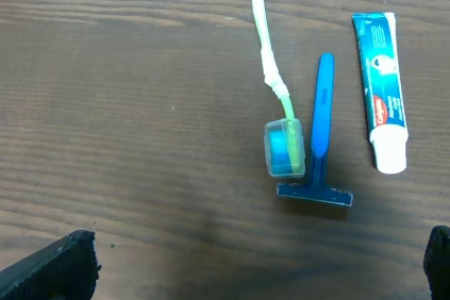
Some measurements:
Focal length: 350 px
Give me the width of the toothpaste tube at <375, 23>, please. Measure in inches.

Around 0.9 inches, I'd say.

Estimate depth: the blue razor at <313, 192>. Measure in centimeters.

Estimated at 19.5 centimeters.

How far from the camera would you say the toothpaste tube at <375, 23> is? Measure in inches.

That's 10.0 inches.

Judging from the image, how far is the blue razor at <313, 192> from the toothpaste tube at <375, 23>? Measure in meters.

It's about 0.140 meters.

